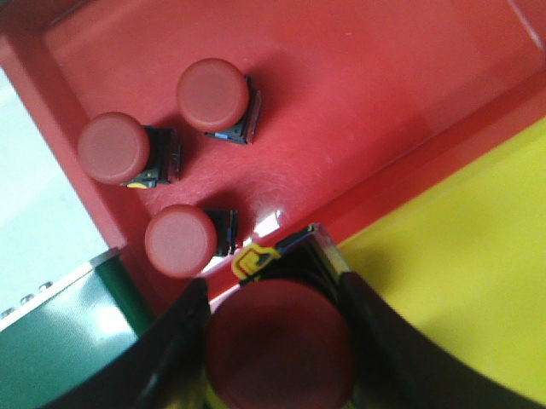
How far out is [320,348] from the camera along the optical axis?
88 millimetres

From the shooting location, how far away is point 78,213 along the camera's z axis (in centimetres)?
30.5

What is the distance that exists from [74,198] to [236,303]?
0.25 metres

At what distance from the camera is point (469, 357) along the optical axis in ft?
0.91

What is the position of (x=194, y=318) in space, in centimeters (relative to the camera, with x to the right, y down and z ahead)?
(-1.8, 2.7, 9.2)

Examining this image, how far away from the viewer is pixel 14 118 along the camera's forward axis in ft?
1.02

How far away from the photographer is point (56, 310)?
0.23 m

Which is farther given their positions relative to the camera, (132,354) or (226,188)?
(226,188)

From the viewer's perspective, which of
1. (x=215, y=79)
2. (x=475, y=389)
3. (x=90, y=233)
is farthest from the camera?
(x=90, y=233)

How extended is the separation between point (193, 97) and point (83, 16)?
0.489 ft

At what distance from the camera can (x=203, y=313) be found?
0.10 m

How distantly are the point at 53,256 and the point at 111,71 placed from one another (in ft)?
0.46

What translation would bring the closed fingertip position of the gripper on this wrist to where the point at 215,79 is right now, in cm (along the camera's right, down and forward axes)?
(-3.2, -9.2, 10.1)

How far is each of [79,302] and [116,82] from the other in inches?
6.18

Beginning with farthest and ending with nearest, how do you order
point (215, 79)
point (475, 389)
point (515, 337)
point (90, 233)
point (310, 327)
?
point (90, 233)
point (515, 337)
point (215, 79)
point (310, 327)
point (475, 389)

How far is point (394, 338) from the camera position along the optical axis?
8.1 cm

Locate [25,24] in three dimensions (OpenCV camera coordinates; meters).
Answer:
(-0.174, -0.118, 0.291)

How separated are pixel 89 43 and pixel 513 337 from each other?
355mm

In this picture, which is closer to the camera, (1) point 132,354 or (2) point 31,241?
(1) point 132,354

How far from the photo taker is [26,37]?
297mm

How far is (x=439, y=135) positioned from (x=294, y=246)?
0.627ft

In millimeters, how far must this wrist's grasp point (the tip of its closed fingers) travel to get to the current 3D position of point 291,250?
19

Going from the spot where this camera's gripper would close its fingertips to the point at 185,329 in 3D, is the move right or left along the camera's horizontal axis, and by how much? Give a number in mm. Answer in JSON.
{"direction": "left", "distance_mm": 19}

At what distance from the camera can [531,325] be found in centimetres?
27.6

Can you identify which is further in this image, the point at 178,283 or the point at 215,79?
the point at 178,283

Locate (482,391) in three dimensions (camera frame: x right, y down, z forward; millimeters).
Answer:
(31, 29, 63)

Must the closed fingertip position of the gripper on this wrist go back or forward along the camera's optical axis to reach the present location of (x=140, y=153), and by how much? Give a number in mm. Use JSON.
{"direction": "forward", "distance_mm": 108}
